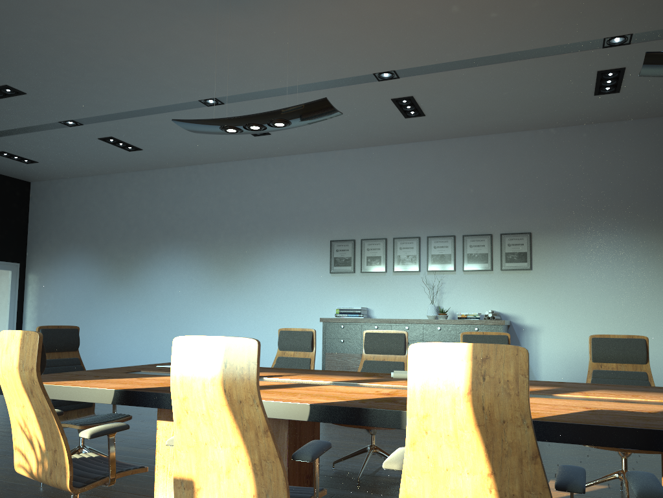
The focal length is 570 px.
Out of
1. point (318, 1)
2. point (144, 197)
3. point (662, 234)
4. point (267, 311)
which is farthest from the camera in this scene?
point (144, 197)

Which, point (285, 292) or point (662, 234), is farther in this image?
point (285, 292)

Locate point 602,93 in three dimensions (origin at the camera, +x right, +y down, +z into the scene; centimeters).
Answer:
(295, -199, 625)

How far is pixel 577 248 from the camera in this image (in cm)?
717

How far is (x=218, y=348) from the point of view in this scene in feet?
7.35

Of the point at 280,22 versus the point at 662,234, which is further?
the point at 662,234

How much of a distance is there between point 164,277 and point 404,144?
14.6ft

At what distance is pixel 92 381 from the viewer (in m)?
3.52

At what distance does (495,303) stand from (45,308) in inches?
311

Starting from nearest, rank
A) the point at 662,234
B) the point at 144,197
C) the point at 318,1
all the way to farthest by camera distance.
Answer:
the point at 318,1 < the point at 662,234 < the point at 144,197

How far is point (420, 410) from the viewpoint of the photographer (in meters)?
1.95

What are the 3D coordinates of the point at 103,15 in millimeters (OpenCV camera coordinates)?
(-1913, -2178, 4807)

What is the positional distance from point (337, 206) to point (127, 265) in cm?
392

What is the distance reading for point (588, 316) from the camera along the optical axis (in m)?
7.06

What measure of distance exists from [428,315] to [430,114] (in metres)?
2.55

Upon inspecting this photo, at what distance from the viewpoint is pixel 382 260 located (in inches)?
318

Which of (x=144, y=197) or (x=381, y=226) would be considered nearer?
(x=381, y=226)

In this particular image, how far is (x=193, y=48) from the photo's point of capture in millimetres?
5370

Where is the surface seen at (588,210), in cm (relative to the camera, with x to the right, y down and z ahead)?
(321, -81, 716)

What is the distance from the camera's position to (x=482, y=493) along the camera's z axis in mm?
1948

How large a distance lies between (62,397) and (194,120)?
6.56ft

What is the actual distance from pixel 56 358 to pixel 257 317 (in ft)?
14.4

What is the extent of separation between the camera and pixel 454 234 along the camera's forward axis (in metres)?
7.76
